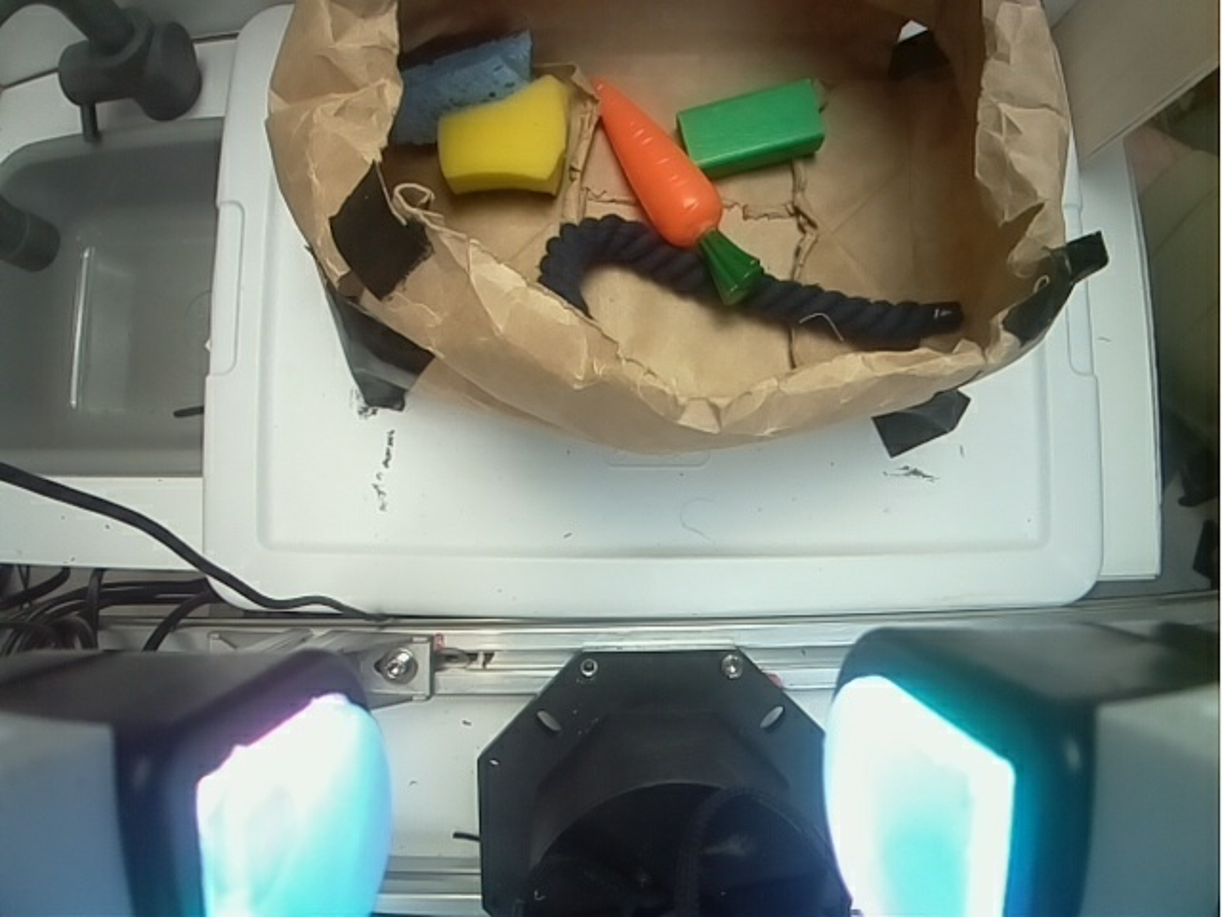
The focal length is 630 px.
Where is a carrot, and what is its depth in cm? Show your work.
Pixel: (663, 167)
Edges: (645, 216), (697, 168)
Span in the image = sqrt((697 - 645)^2 + (216 - 168)^2) = 71 px
Physical span: about 2.9 cm
Distance = focal length * physical span / span in the image = 630 * 2.9 / 71 = 25.7 cm
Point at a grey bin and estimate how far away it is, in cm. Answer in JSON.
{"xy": [96, 325], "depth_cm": 35.9}
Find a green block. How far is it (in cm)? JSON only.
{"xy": [755, 128], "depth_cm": 27.2}
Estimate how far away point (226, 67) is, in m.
0.31
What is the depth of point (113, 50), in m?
0.27
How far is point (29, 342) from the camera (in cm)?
33.9
